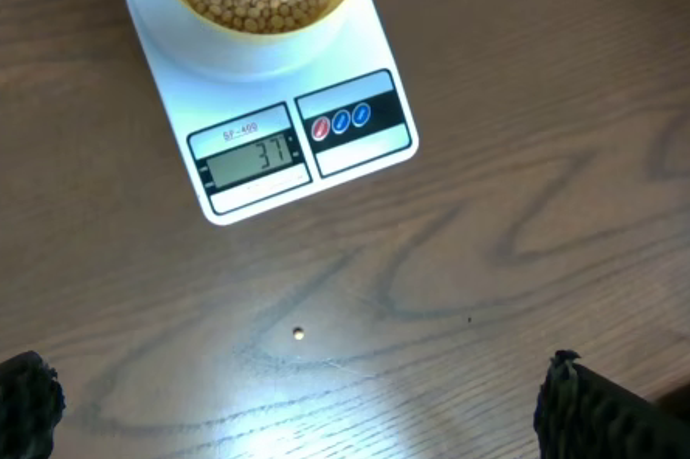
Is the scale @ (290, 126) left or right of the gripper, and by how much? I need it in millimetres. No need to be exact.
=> left by 8 millimetres
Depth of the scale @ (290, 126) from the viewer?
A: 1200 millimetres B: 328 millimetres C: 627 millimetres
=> B
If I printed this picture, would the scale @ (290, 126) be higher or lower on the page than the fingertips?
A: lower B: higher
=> B
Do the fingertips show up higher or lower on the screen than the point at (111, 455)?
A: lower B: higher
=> B
